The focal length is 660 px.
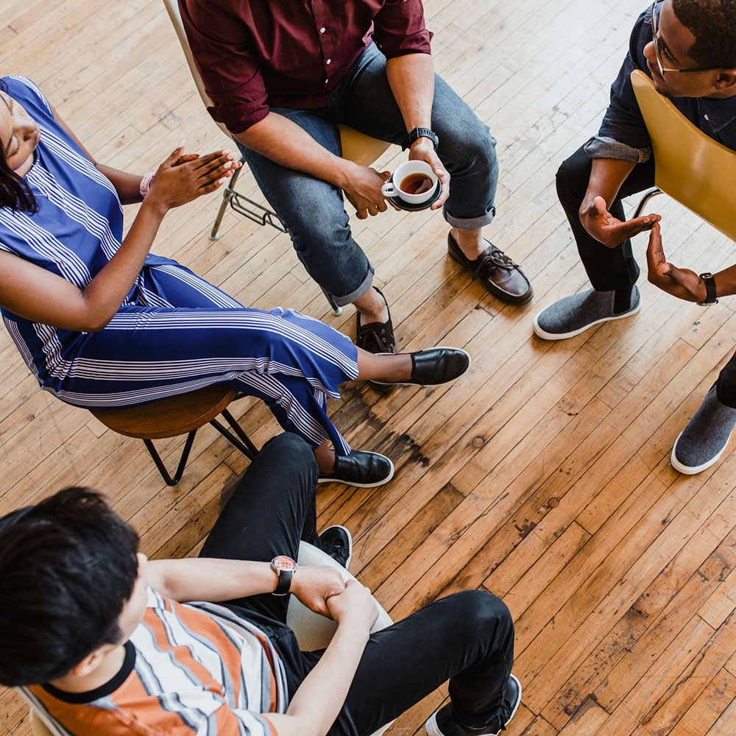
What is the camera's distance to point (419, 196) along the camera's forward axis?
69.7 inches

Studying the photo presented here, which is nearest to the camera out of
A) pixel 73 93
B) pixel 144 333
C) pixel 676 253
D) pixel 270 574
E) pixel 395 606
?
pixel 270 574

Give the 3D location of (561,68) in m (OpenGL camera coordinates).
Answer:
(0.83, 1.28, -2.84)

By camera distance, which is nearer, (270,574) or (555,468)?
(270,574)

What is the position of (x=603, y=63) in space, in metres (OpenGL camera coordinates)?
(1.00, 1.30, -2.82)

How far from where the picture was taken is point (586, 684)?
181 cm

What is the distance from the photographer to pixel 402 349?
7.90 feet

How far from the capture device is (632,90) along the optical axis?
66.9 inches

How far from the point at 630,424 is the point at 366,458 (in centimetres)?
87

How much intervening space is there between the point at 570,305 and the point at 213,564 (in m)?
1.55

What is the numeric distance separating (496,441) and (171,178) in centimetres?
128

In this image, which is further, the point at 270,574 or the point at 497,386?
the point at 497,386

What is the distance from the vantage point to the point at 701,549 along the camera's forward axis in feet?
6.41

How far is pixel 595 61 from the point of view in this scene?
9.30 feet

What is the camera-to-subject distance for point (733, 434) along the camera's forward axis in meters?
2.10

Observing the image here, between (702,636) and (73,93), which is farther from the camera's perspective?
(73,93)

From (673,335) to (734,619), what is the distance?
923mm

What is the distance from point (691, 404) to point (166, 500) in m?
1.78

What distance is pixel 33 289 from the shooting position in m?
1.45

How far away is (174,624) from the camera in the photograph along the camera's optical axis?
112 centimetres

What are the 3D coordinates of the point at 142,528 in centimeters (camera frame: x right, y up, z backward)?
(-75, -53, -220)

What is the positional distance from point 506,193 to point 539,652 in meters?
1.67

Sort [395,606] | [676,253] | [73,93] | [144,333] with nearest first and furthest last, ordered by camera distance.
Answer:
[144,333] → [395,606] → [676,253] → [73,93]
